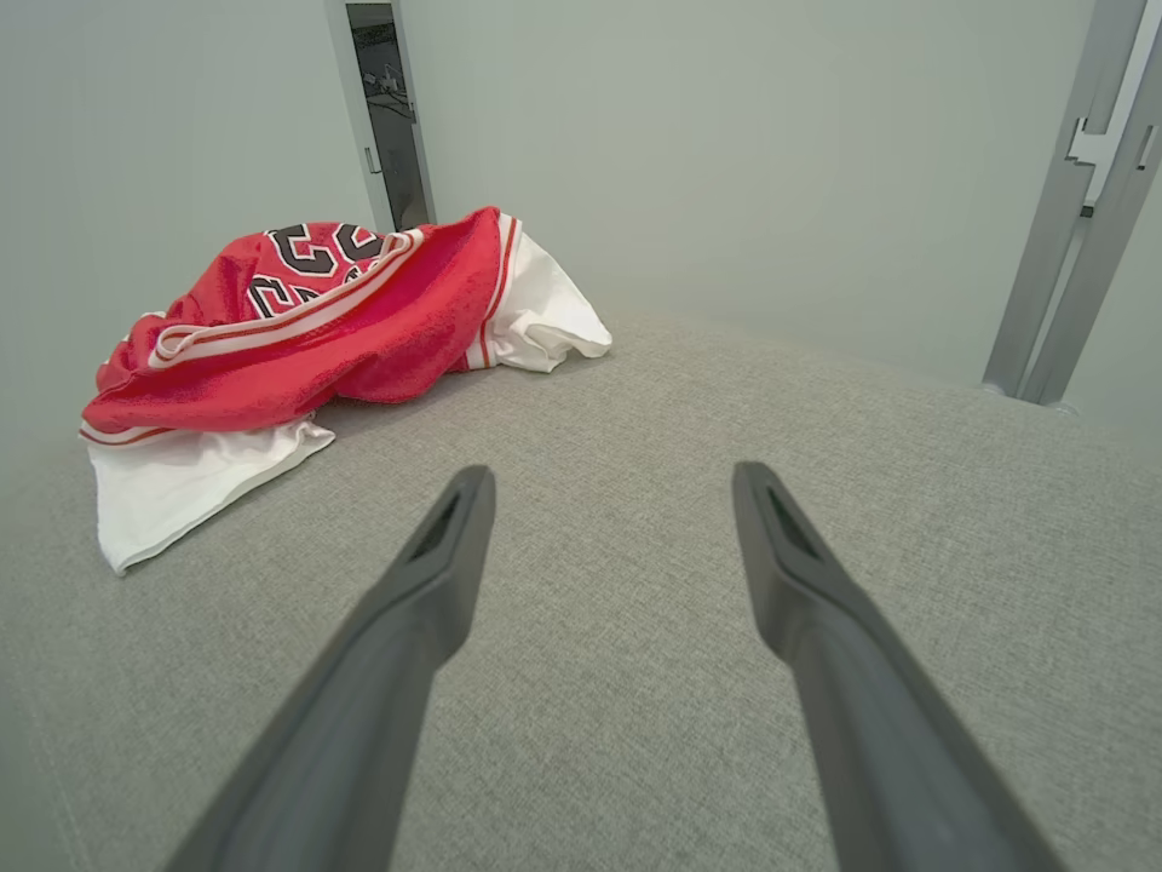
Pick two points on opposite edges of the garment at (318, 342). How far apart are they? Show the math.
True size ≈ 31.4 cm
Edge pixels: (89, 447), (535, 244)
Apparent size = √((535 − 89)² + (447 − 244)²) = 490 px
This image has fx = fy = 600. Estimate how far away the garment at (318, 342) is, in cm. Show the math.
Depth = focal length × true size / apparent size = 600 × 31.4 / 490 = 38.4 cm
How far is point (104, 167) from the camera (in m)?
0.680
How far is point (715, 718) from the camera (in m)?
0.199
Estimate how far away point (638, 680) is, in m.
0.213
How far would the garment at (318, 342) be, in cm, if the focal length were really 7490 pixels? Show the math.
Depth = focal length × true size / apparent size = 7490 × 31.4 / 490 = 480.0 cm
